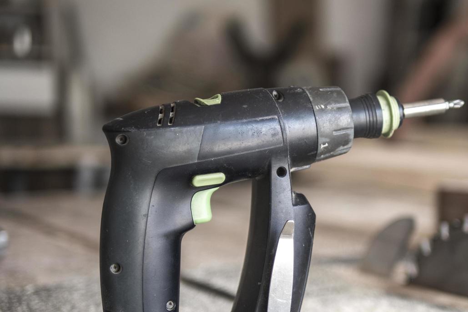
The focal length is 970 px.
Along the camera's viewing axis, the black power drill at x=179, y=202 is 64.1 centimeters out.
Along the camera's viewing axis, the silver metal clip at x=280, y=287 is 65.3 centimeters out.
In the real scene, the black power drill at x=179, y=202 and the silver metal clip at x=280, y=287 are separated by 8.8 centimeters, point to point.
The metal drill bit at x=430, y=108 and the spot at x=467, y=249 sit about 21.6 centimeters from each other.
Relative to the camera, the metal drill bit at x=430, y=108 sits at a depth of 69.0 centimeters.
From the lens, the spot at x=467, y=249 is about 87.1 centimeters away.
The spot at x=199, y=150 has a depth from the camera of 62.3 centimeters.
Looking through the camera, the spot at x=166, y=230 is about 64.1 centimeters away.
